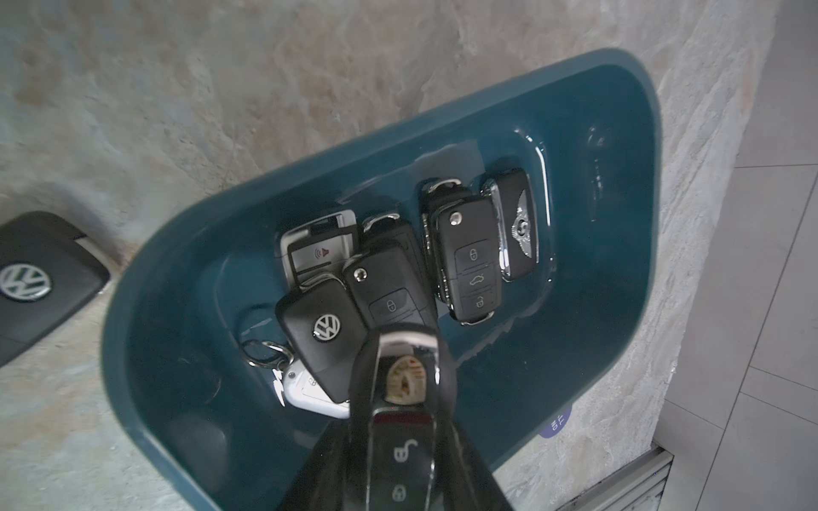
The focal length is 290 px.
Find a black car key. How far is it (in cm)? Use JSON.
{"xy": [507, 187], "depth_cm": 16.8}
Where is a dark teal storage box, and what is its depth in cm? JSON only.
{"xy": [569, 119], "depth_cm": 16.4}
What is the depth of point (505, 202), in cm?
16.8
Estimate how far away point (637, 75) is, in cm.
12.4
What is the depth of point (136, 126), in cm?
10.8
